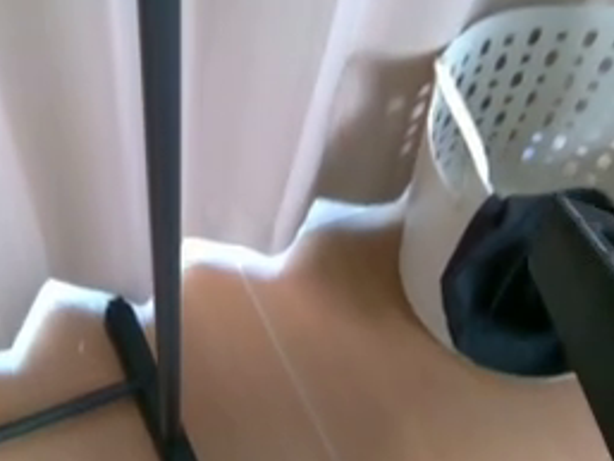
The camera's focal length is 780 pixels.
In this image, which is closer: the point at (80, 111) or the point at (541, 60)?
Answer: point at (80, 111)
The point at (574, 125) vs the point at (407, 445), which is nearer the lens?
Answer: point at (407, 445)
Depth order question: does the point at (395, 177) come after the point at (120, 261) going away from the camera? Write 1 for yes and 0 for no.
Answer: 1
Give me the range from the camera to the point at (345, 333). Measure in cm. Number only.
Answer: 105.9
